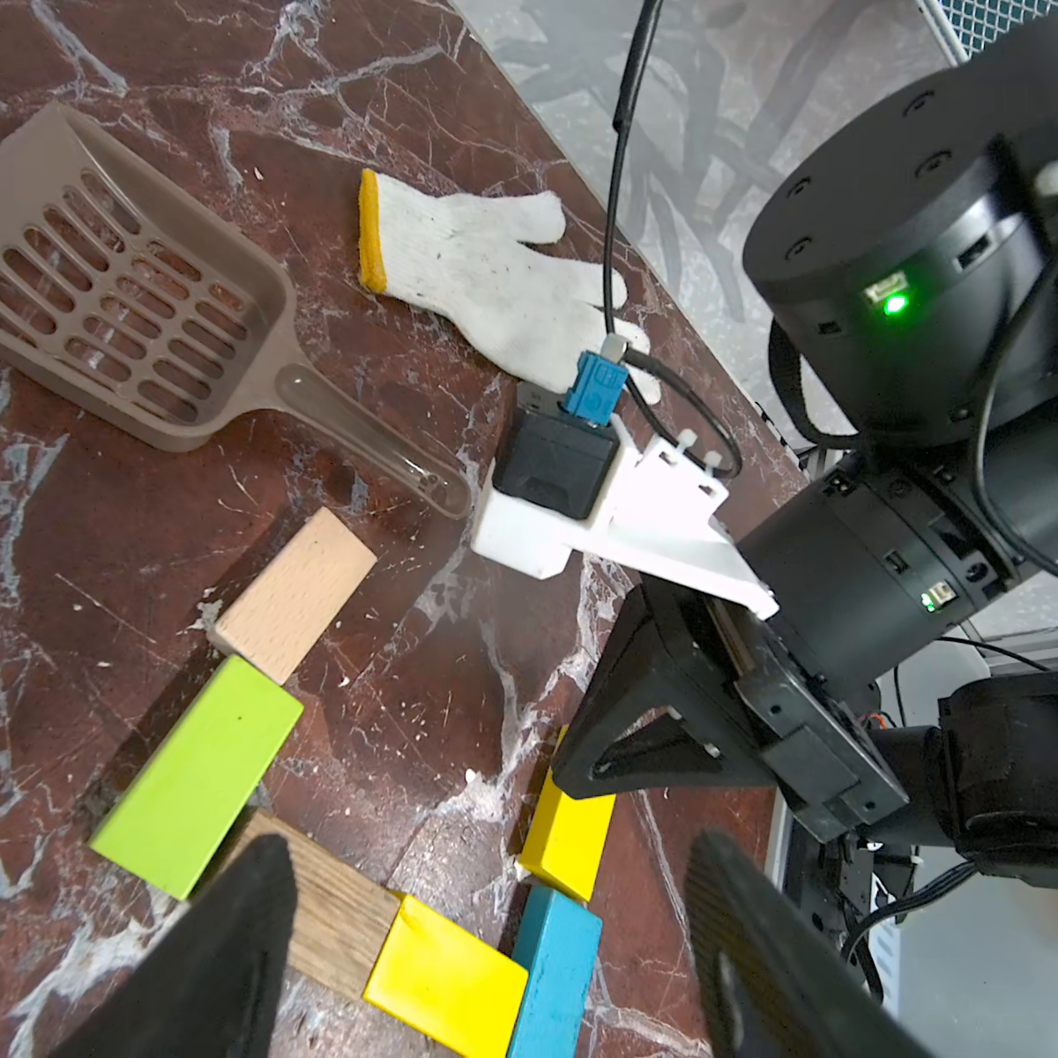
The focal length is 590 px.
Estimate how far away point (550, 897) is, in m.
0.238
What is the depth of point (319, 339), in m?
0.271
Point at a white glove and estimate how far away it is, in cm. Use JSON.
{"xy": [444, 255], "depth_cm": 32.2}
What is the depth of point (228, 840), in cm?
18.5
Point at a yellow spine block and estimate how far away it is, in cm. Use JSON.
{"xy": [568, 831], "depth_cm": 24.9}
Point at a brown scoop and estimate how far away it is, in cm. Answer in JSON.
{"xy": [121, 295], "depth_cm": 22.2}
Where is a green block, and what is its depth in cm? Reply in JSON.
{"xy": [162, 831], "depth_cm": 17.0}
